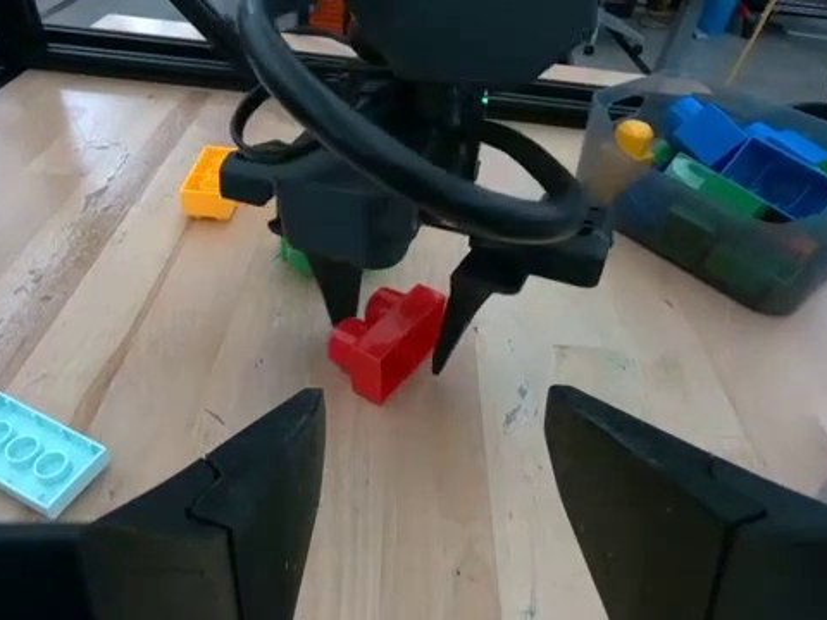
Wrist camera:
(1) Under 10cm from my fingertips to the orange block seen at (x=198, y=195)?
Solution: no
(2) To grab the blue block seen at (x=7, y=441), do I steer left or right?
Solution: Looks like left.
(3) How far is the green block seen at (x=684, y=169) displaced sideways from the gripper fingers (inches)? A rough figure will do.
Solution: Should be 8in right.
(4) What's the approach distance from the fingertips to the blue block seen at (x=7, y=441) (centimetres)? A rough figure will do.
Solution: Looks like 11cm.
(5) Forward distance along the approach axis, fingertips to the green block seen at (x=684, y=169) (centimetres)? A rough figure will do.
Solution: I'd say 29cm.
